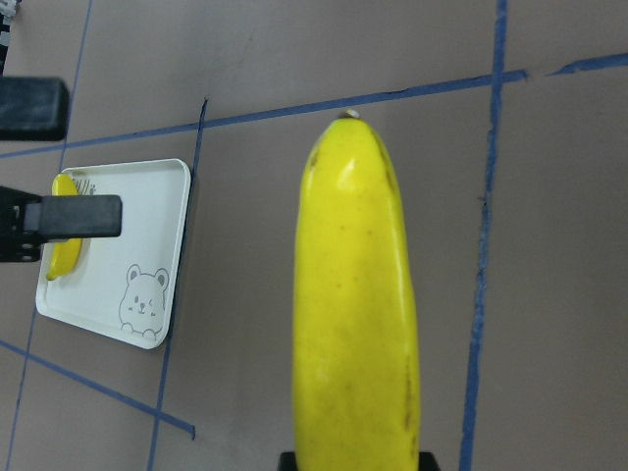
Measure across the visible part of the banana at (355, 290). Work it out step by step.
Real size ≈ 3.6 cm
Endpoints: (294, 290), (412, 290)
Size in pixels = 412 − 294 = 118 px
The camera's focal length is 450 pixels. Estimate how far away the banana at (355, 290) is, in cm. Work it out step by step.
Distance = focal length × real size ÷ size in pixels = 450 × 3.6 ÷ 118 = 13.7 cm
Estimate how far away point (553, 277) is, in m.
0.355
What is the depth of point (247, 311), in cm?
53.6
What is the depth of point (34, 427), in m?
0.781
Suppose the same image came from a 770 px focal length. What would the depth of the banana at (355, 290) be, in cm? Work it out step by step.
Distance = focal length × real size ÷ size in pixels = 770 × 3.6 ÷ 118 = 23.5 cm
